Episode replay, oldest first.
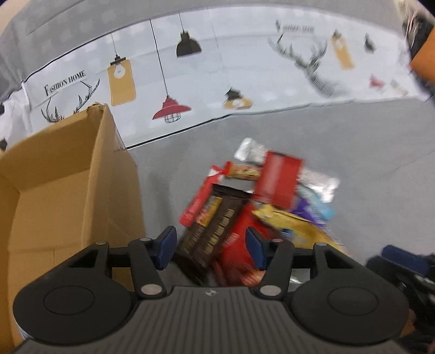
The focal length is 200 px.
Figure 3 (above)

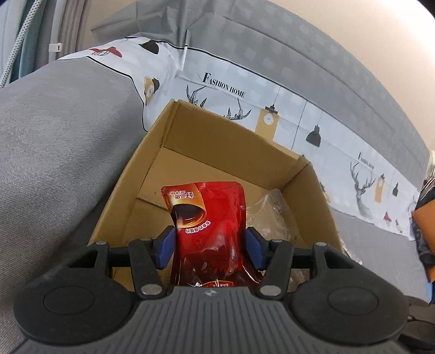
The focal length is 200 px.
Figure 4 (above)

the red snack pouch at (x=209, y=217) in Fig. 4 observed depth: 149 millimetres
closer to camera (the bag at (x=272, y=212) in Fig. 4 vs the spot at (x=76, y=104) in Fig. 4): The spot at (x=76, y=104) in Fig. 4
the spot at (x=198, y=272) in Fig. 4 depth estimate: 127 millimetres
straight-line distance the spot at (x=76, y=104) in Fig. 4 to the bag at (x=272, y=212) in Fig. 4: 352 millimetres
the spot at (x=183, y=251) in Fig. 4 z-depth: 132 millimetres
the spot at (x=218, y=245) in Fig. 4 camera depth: 136 millimetres
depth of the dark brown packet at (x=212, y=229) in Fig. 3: 217 millimetres
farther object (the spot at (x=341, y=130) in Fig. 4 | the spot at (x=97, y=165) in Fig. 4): The spot at (x=341, y=130) in Fig. 4
